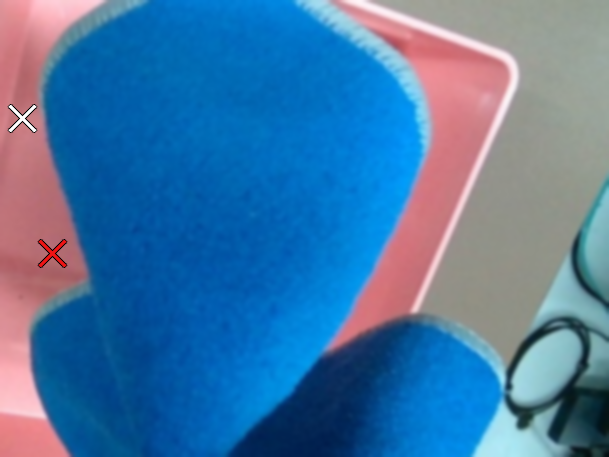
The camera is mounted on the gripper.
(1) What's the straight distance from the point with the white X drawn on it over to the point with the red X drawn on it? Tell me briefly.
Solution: Roughly 8.6 cm in a straight line.
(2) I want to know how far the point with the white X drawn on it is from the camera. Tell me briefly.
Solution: It's about 35.0 cm away.
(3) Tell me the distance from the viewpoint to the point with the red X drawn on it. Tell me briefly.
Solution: Looks like 38.4 cm.
